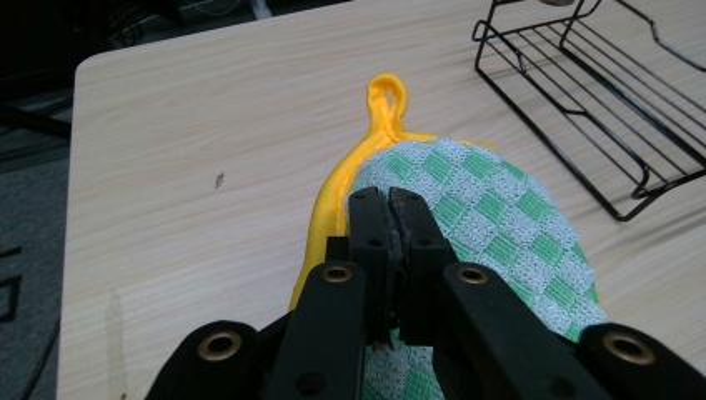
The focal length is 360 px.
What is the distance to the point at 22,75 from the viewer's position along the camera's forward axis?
51.83 inches

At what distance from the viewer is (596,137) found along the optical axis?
308mm

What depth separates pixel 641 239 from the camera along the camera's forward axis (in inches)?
9.98

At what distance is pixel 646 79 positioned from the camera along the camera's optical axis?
35.4cm

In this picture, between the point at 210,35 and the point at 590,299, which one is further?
the point at 210,35

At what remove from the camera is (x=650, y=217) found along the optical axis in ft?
0.866

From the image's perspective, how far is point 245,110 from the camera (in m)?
0.331

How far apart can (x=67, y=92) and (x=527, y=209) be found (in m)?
1.808

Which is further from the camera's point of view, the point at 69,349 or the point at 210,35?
the point at 210,35

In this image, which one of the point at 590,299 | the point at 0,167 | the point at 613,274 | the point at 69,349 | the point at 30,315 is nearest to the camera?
the point at 590,299

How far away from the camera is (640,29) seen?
1.329 ft

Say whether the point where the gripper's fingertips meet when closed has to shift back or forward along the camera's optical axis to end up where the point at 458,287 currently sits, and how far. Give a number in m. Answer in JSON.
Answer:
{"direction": "back", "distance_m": 0.045}

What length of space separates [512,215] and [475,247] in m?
0.022

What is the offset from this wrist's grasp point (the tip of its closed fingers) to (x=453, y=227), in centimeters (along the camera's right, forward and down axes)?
(2.5, 0.9, 0.2)

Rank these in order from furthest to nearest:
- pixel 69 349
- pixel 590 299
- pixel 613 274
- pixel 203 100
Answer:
1. pixel 203 100
2. pixel 613 274
3. pixel 69 349
4. pixel 590 299

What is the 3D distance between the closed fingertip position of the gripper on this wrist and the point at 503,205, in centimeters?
4.9

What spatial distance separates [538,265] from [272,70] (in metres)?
0.321

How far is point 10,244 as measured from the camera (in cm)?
118.4

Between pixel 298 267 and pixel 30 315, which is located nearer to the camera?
pixel 298 267

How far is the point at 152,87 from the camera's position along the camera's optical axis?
0.351 m

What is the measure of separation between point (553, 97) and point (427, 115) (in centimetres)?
12.5

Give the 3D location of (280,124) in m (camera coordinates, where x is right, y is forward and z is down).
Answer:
(-0.065, 0.322, -0.068)

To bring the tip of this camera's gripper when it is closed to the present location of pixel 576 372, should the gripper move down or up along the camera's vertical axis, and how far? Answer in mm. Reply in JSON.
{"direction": "down", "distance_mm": 16}

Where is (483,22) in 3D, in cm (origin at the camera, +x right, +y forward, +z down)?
(12.4, 34.3, -16.9)

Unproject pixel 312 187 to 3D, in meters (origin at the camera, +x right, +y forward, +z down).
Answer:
(-0.032, 0.281, -0.010)

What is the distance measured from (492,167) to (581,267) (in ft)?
0.153

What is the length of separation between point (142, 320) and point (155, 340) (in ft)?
0.056
